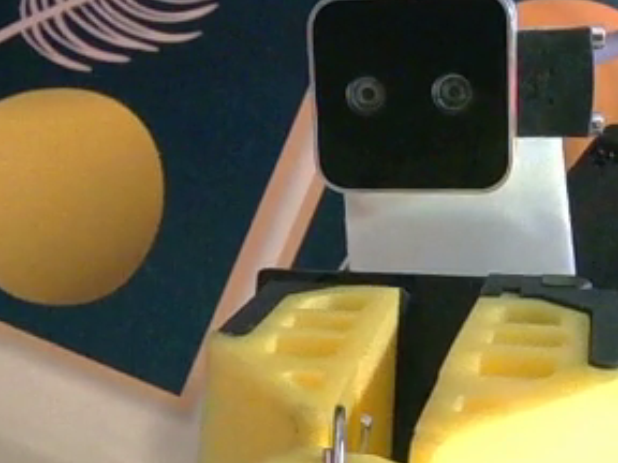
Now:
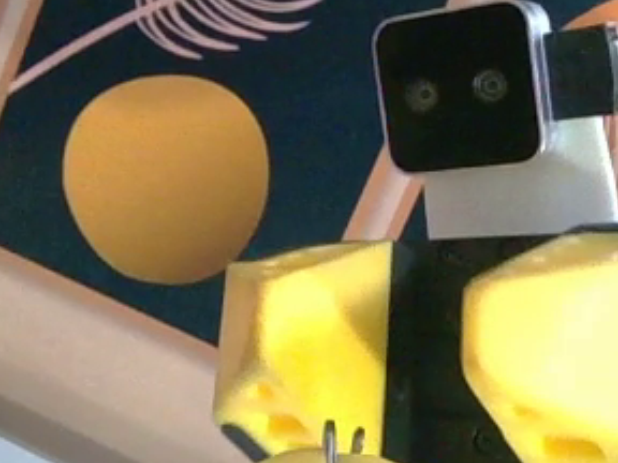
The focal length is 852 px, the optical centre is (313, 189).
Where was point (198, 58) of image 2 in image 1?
[87, 71]
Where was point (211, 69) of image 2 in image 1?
[100, 82]
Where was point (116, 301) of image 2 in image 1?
[7, 324]
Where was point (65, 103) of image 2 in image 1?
out of view
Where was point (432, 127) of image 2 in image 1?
moved
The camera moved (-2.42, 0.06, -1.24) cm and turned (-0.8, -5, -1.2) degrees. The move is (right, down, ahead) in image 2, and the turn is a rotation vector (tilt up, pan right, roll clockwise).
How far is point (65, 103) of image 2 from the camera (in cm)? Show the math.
Match in image 1: out of view, so can't triangulate
Estimated depth ≈ 71.5 cm
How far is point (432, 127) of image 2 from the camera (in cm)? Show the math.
Match in image 1: it moved, so can't triangulate
Estimated depth ≈ 22.3 cm
